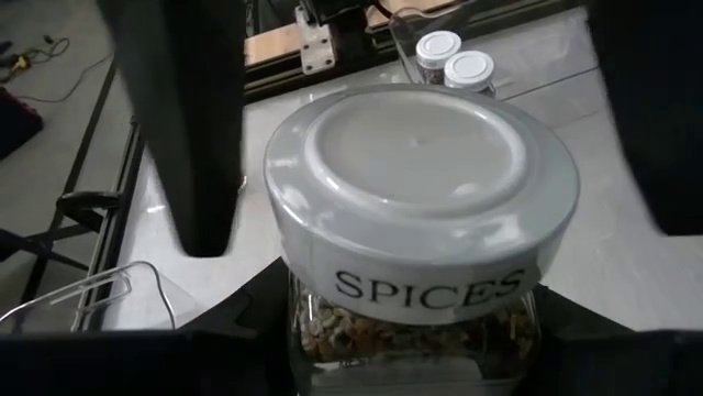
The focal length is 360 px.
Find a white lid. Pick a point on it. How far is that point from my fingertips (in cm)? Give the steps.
Where the fingertips would meet: pixel (386, 263), depth ~ 11.0 cm
White lid: pixel (437, 45), depth ~ 36.7 cm
Ahead = object depth - fingertip depth = 36.7 - 11.0 = 25.7 cm
Right of the fingertips ~ 7.7 cm
Down from the fingertips ~ -18.0 cm
Distance = sqrt(ahead**2 + right**2 + down**2) = sqrt(25.7**2 + 7.7**2 + (-18.0)**2) = 32.3 cm
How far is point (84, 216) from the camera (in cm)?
51.2
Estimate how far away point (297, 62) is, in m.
0.578
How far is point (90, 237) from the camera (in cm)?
176.4
